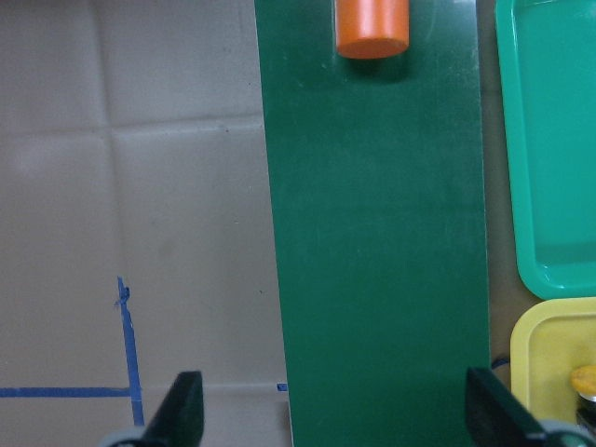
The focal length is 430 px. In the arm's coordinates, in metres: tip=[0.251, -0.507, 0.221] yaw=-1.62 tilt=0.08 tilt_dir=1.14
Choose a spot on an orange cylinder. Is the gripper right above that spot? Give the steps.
Orange cylinder: at (371, 27)
Spot straight below the gripper: (333, 291)
Error right in the image ≈ 0.025 m
Error up in the image ≈ 0.170 m
Image right, in the arm's axes = (cos(yaw), sin(yaw)) = (cos(-1.62), sin(-1.62)) = (-0.049, -0.999)
Image up, in the arm's axes = (-sin(yaw), cos(yaw)) = (0.999, -0.049)
Move = error right × image right + error up × image up = 0.025 × (-0.049, -0.999) + 0.170 × (0.999, -0.049) = (0.169, -0.033) m
Target = tip + move = (0.251, -0.507) + (0.169, -0.033) = (0.420, -0.540) m
Length of the move = √(0.169² + (-0.033)²) = 0.172 m
Lined up (within 0.02 m)? 0.172 ≥ 0.02, so no
